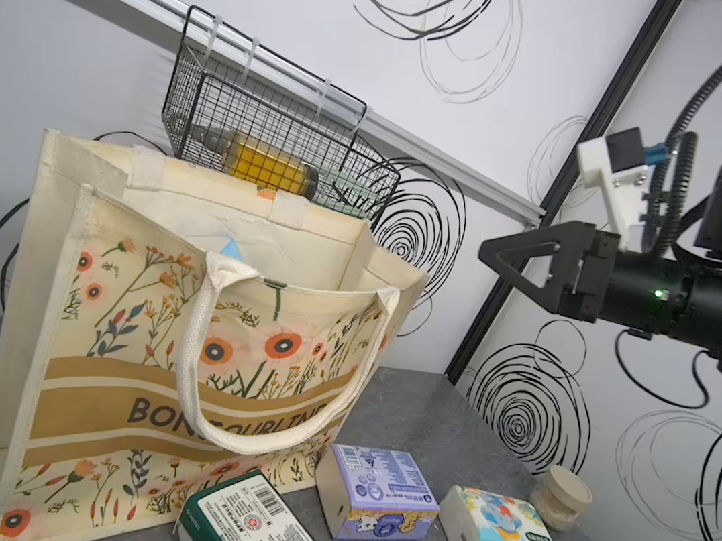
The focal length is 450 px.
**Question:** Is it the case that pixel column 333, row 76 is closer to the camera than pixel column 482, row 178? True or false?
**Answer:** true

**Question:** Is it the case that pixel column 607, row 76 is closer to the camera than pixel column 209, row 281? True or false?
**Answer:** false

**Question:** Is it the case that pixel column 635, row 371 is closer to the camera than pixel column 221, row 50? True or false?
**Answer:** false

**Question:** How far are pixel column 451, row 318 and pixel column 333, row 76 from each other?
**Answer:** about 22.8 inches

